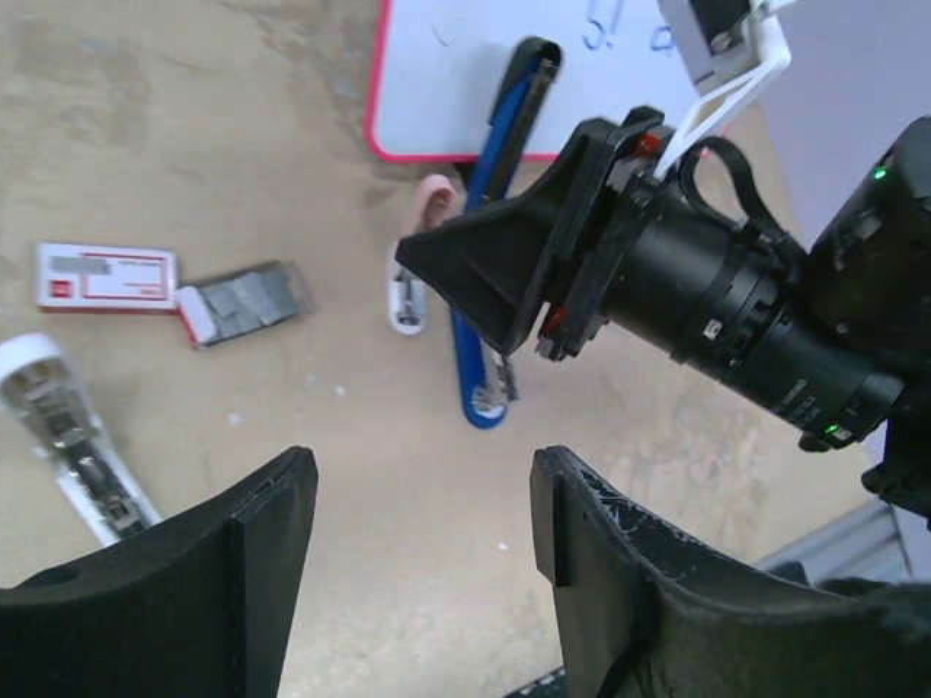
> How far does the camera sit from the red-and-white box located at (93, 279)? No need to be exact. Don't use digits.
thirty-five centimetres
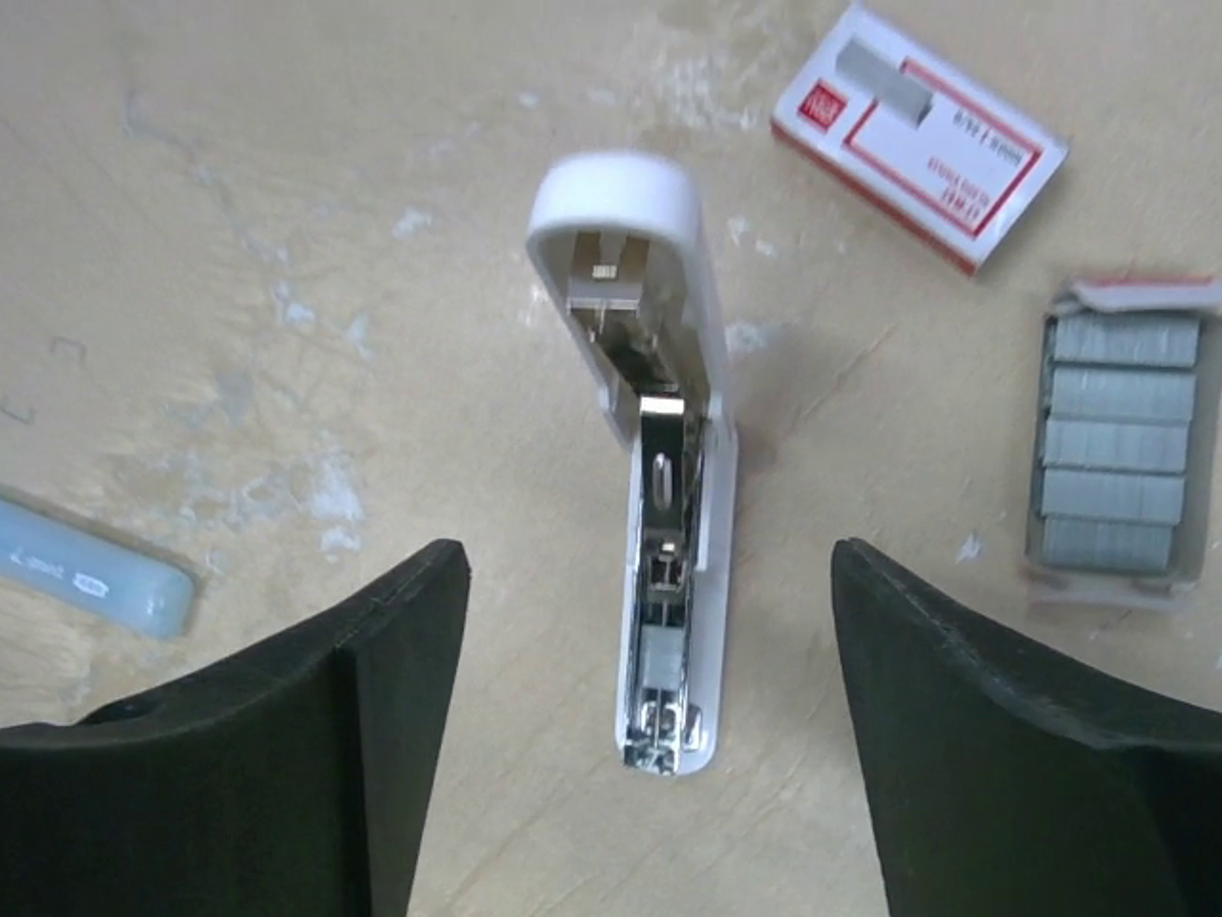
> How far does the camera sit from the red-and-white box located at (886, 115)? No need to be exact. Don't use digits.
twenty-one centimetres
